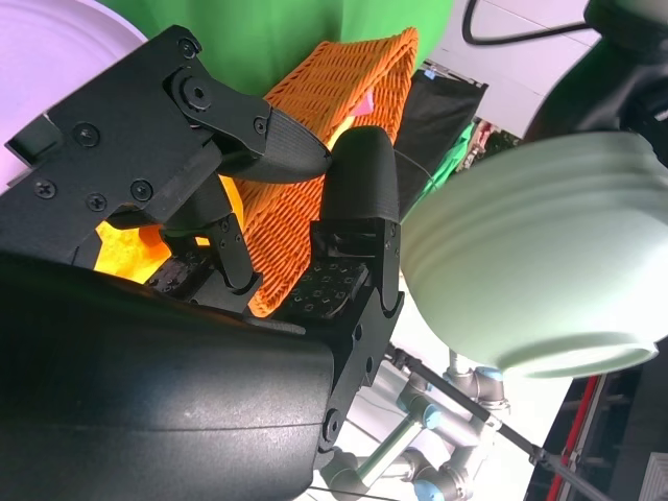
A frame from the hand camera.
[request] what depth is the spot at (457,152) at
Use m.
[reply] about 1.214 meters
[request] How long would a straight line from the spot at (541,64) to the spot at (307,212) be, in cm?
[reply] about 231.3 centimeters
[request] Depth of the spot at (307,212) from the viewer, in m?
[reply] about 0.454 meters
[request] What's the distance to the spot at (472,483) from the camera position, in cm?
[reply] about 151.6 centimeters
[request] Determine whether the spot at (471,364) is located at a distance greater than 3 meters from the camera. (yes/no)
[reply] no
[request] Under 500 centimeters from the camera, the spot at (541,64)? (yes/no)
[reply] yes
